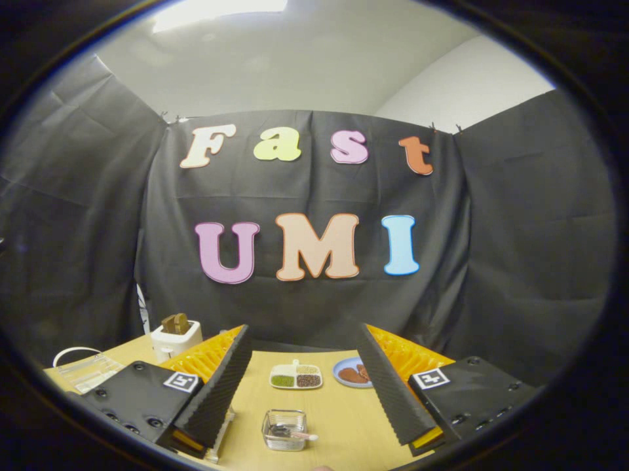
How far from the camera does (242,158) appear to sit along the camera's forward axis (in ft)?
3.046

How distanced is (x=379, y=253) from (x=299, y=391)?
662 mm

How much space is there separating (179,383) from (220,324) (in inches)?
34.84

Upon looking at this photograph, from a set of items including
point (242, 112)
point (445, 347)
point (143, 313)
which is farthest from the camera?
point (242, 112)

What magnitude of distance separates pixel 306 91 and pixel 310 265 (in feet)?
6.502

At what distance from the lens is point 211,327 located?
2.525 ft

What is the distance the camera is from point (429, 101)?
1.139 meters

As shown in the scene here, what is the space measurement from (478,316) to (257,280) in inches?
40.18

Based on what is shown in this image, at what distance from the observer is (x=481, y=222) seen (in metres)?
0.801

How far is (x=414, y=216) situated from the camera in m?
0.893

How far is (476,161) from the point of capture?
813 millimetres

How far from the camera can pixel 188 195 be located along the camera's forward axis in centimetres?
87.0

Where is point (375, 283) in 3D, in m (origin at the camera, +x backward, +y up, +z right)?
(-0.830, -0.223, 0.251)

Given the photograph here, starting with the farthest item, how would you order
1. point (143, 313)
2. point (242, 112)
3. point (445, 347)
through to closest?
point (242, 112) → point (445, 347) → point (143, 313)

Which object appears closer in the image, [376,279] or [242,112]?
[376,279]

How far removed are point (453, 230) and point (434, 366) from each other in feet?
3.277

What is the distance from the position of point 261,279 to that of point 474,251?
99.5 cm

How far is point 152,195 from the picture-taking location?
83.0cm

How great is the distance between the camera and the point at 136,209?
776 mm

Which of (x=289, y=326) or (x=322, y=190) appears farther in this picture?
(x=322, y=190)

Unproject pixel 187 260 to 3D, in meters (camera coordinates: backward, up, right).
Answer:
(-0.813, -0.121, -0.551)

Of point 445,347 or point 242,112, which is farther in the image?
point 242,112

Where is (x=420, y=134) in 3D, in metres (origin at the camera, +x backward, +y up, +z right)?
(-0.990, 0.670, 0.607)
